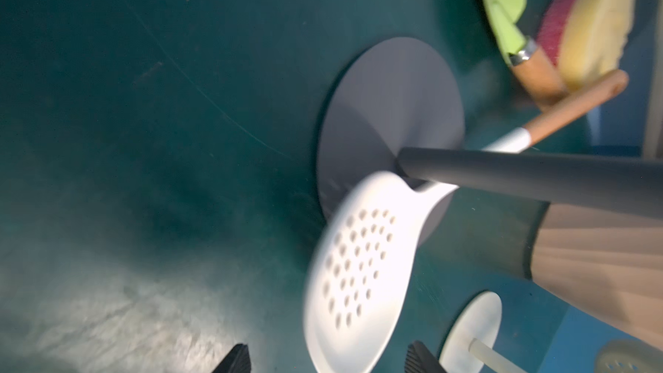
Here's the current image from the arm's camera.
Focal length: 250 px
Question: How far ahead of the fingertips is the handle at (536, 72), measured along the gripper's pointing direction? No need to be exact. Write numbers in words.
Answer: one hundred fifty-eight millimetres

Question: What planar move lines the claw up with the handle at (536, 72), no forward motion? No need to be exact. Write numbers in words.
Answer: right one hundred sixty-five millimetres, up eighty-eight millimetres

